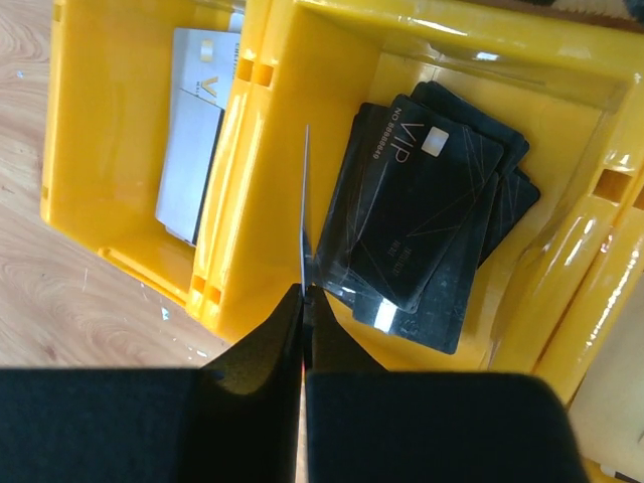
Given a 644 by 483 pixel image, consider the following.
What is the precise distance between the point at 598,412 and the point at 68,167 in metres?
0.277

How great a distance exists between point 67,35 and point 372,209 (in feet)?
0.536

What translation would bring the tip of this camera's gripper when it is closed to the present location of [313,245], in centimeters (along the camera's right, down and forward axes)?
(0.1, -1.7, 7.4)

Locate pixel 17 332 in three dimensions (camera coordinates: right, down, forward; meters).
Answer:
(-0.303, 0.091, 0.430)

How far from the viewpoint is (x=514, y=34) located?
0.371 feet

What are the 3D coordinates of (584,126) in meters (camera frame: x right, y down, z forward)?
(0.104, -0.045, 0.168)

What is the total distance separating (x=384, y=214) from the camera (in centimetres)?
20.4

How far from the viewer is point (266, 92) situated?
151 mm

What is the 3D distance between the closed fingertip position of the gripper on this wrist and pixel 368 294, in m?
0.072

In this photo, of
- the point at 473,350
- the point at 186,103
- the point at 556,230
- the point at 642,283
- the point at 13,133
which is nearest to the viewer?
the point at 556,230

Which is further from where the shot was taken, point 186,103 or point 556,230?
point 186,103

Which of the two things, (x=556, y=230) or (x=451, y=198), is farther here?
(x=451, y=198)

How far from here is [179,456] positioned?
31 mm

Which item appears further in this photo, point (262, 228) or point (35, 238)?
point (35, 238)

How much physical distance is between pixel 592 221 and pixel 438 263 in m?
0.089

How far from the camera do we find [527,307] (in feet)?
0.401

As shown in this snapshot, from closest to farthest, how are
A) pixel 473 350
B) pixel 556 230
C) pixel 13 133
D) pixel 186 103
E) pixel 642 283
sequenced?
pixel 556 230, pixel 642 283, pixel 473 350, pixel 186 103, pixel 13 133

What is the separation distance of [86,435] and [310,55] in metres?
0.150

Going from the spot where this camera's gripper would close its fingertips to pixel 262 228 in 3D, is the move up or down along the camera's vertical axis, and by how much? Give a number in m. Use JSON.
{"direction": "up", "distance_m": 0.024}

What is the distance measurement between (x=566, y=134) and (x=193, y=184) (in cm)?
19.5

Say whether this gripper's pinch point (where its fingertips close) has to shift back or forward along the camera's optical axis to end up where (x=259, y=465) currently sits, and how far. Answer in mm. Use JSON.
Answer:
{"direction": "back", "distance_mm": 90}

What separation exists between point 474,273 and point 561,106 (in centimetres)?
7.6

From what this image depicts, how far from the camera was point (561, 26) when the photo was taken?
109 millimetres

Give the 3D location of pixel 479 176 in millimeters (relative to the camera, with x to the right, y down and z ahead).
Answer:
(67, -28, 183)

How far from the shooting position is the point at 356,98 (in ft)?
0.654

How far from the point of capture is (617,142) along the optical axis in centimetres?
10.5

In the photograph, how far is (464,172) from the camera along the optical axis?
0.608ft
